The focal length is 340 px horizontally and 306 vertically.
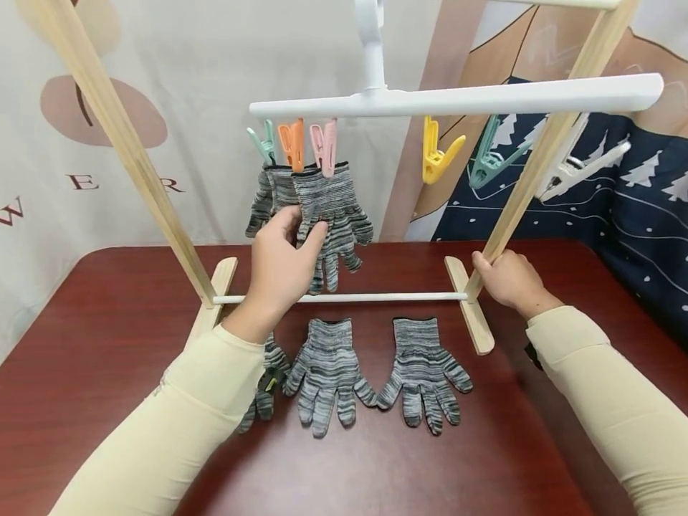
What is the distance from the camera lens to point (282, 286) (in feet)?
1.141

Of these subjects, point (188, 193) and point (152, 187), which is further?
point (188, 193)

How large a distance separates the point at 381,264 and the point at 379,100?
0.407 metres

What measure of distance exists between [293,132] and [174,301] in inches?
14.66

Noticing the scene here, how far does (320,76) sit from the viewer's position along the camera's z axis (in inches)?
17.11

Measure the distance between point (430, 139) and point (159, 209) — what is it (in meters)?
0.304

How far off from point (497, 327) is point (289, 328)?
0.332 meters

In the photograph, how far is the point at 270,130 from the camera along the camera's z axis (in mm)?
406

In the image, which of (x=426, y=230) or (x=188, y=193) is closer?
(x=188, y=193)

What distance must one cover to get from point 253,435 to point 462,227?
0.532 metres

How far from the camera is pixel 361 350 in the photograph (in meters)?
0.505

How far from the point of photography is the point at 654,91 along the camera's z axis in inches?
6.48

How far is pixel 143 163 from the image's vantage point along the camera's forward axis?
1.164ft

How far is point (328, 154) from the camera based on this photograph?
0.345 meters

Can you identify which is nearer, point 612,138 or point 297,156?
point 297,156

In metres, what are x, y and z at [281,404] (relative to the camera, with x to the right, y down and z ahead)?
(-0.079, 0.208, 0.439)

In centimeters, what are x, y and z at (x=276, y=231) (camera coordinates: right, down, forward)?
(-7.0, -3.0, 35.7)

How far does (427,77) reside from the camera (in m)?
0.451

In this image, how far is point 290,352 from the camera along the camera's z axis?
49.1cm

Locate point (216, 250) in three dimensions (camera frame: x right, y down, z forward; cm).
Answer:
(-26.6, -1.8, 73.2)

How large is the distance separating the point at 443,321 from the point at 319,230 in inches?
11.59
